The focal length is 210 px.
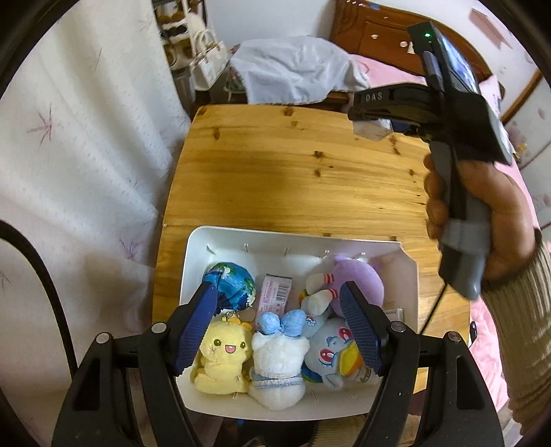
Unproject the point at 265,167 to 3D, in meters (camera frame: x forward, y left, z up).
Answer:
(0.351, 0.013, 0.115)

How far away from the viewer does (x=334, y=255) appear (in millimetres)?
294

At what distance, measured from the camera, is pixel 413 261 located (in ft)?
0.770

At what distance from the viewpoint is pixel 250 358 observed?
0.240 meters

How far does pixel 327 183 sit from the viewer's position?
344mm

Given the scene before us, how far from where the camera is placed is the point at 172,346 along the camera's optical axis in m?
0.070

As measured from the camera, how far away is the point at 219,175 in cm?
34.0

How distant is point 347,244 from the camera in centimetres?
25.4

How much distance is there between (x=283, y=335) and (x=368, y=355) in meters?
0.175

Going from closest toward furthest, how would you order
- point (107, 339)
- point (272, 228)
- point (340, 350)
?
point (107, 339) < point (340, 350) < point (272, 228)

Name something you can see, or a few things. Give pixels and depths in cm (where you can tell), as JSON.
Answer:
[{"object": "globe ball", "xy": [231, 286], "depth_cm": 26.4}, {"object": "white bin", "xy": [241, 242]}]

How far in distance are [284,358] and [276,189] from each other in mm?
251

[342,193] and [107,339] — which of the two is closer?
[107,339]

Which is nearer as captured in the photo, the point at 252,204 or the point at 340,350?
the point at 340,350

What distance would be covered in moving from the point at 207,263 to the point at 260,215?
107 millimetres

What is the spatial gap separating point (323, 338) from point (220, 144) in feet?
1.182

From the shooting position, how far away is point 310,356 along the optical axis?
0.226 m

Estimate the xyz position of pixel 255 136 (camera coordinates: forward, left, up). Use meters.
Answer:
(0.375, 0.033, 0.189)
